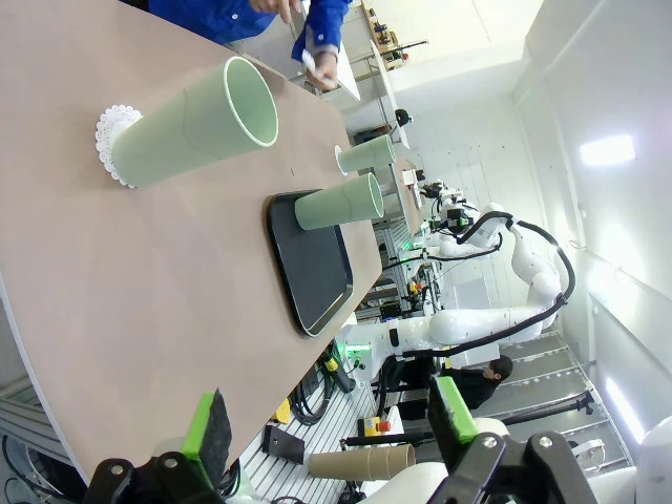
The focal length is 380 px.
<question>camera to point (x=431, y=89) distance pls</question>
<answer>about 411.7 cm</answer>
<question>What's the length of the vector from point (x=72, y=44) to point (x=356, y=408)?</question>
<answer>about 121.7 cm</answer>
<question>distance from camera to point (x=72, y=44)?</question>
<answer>about 28.3 cm</answer>
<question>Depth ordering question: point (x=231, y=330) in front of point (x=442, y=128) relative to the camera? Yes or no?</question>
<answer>yes</answer>
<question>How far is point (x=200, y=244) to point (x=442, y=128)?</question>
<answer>about 496.9 cm</answer>
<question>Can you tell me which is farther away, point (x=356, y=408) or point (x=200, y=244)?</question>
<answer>point (x=356, y=408)</answer>
